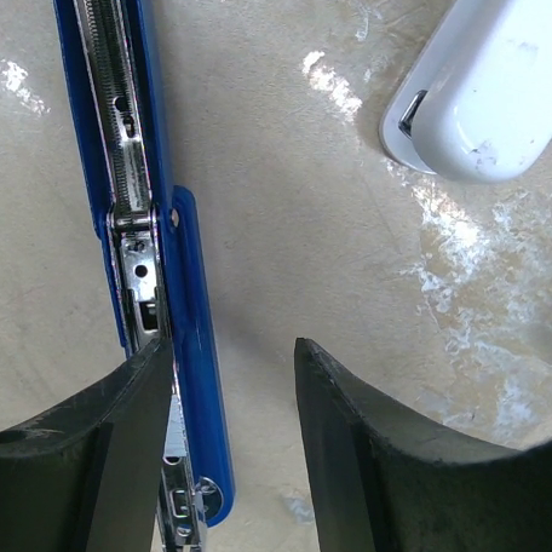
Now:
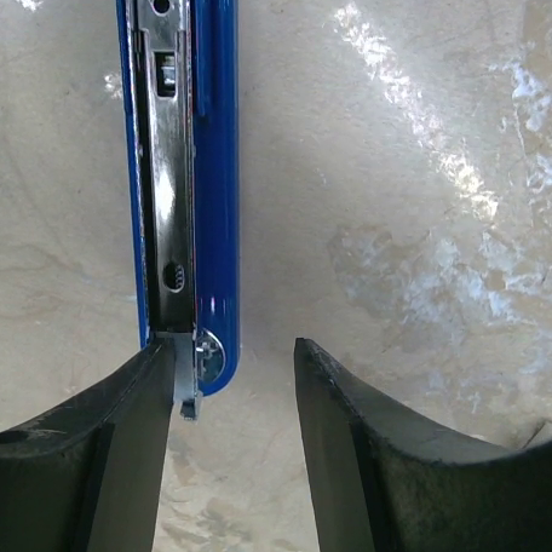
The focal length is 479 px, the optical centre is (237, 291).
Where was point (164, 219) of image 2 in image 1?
hidden
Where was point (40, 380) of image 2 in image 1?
hidden
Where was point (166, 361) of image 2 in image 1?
on the gripper
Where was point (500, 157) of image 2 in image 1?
[421, 332]
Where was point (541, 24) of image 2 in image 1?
[434, 242]
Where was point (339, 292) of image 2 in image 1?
hidden
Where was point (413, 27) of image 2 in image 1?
[337, 250]
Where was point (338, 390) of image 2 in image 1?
on the gripper
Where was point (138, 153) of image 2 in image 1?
hidden
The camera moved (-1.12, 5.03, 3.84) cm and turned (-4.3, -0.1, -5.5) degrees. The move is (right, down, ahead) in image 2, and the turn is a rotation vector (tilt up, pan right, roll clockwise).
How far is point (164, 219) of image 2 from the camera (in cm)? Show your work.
In image 1: hidden, so can't triangulate
Depth ≈ 13.5 cm
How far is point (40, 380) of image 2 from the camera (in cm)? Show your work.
In image 1: hidden, so can't triangulate
Depth ≈ 19.9 cm
